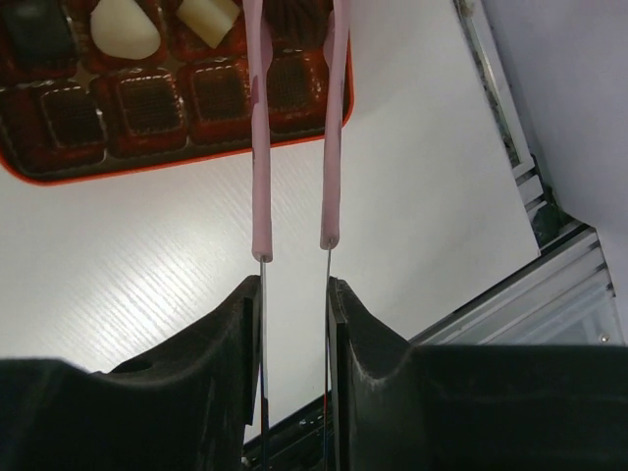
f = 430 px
How far from the camera would you say the surface at (x=256, y=334) is?
5 inches

I'm wondering how far the surface at (x=256, y=334) is from the surface at (x=254, y=437).
12 inches

quick check: the surface at (x=506, y=110) or the surface at (x=321, y=42) closer to cam?
The surface at (x=321, y=42)

